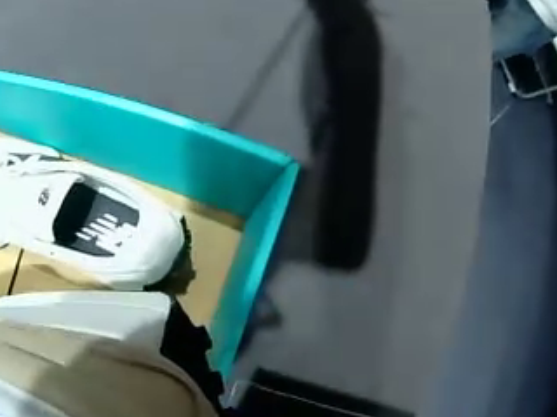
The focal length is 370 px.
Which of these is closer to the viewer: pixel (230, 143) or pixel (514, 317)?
Should be pixel (230, 143).
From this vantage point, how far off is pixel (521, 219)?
Depth: 145 cm.
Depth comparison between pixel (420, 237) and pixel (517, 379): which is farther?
I think pixel (517, 379).
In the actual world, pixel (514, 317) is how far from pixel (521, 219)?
They're about 45 cm apart.
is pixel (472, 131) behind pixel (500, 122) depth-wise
no
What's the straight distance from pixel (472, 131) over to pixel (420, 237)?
Close to 20 cm.
